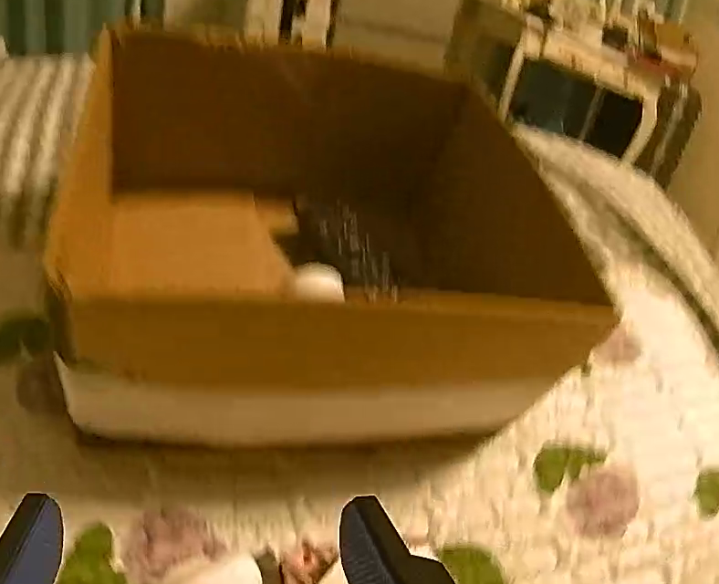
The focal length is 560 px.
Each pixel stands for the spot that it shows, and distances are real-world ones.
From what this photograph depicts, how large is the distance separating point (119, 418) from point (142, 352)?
0.044 m

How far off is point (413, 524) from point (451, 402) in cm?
5.8

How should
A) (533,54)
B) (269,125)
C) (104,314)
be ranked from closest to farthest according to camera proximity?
(104,314)
(269,125)
(533,54)

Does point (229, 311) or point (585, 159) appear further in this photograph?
point (585, 159)

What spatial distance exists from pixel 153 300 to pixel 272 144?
0.191 m

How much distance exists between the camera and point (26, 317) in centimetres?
22.5

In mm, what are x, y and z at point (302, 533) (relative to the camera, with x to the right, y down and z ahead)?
(-19, 94, 206)

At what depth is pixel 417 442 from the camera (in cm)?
25.2

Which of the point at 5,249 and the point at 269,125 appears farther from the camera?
the point at 269,125

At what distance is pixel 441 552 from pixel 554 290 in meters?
0.126

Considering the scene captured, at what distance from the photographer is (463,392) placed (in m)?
0.210

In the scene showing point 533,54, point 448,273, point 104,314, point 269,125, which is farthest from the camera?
point 533,54

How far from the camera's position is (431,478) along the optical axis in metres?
0.243

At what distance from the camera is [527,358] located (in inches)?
7.81

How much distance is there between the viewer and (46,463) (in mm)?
185

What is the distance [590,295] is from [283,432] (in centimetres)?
14.3

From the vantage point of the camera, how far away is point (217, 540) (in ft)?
0.632

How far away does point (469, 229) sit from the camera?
0.320 m

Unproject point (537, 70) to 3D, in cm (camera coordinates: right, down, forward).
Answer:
(75.2, -86.8, 203.7)

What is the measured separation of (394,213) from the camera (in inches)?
14.14

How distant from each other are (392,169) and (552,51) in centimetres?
167.5

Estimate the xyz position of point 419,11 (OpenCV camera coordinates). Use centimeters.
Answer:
(24.0, -88.0, 162.5)

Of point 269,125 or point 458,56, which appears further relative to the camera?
point 458,56
